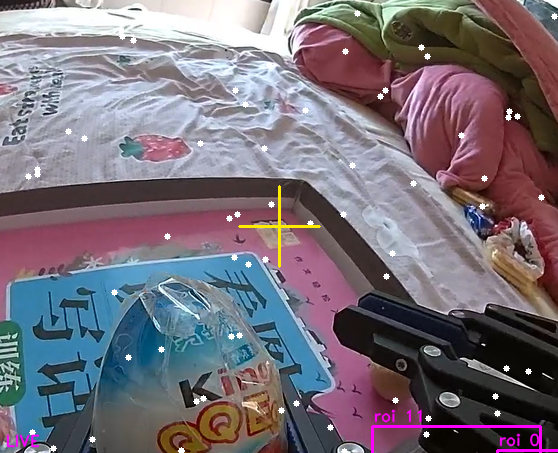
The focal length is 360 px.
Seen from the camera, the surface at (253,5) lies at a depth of 260 cm.
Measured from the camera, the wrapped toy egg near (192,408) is 7 cm away.
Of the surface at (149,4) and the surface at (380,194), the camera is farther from the surface at (149,4).
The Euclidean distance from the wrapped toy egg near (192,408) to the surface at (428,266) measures 34 cm.
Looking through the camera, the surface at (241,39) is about 117 cm away.
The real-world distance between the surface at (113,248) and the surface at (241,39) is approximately 116 cm.
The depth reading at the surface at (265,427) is 7 cm.
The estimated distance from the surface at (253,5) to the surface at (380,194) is 281 cm.
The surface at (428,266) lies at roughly 36 cm from the camera.
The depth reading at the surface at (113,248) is 22 cm.
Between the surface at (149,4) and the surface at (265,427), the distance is 287 cm.
